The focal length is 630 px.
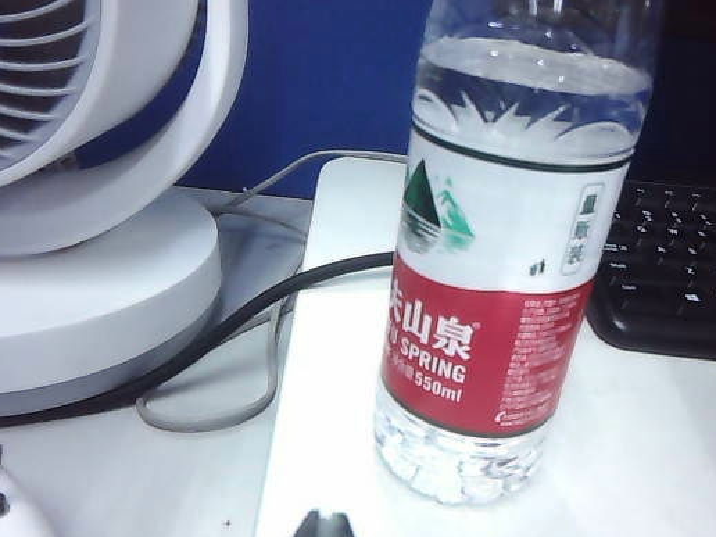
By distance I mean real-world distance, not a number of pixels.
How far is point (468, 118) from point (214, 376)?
203 mm

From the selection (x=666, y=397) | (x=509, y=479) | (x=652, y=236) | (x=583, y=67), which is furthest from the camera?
(x=652, y=236)

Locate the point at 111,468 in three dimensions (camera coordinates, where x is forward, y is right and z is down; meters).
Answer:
(0.248, -0.094, 0.077)

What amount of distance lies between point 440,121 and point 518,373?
67mm

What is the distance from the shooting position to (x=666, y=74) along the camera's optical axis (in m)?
0.453

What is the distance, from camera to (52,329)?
0.245 m

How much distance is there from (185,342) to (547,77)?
22.3cm

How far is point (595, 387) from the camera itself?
9.74 inches

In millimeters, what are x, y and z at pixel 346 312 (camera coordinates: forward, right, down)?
(272, -5, 19)

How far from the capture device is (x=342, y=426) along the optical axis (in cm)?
21.3

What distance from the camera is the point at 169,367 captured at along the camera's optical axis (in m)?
0.282

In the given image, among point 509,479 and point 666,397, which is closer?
point 509,479

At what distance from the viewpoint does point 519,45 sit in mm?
128

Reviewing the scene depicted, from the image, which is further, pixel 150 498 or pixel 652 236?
pixel 652 236

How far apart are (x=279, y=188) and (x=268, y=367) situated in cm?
22.3

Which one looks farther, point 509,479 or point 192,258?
point 192,258

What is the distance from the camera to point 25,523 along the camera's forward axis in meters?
0.178

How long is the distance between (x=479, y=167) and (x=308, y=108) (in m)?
0.357

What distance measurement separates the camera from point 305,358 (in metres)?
0.243

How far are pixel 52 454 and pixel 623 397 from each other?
8.82 inches

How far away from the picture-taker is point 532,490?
0.197 meters

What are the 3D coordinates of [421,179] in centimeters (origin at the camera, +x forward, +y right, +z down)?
(14.8, 1.5, -2.1)

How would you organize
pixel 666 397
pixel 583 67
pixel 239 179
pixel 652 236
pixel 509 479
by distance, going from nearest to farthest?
1. pixel 583 67
2. pixel 509 479
3. pixel 666 397
4. pixel 652 236
5. pixel 239 179
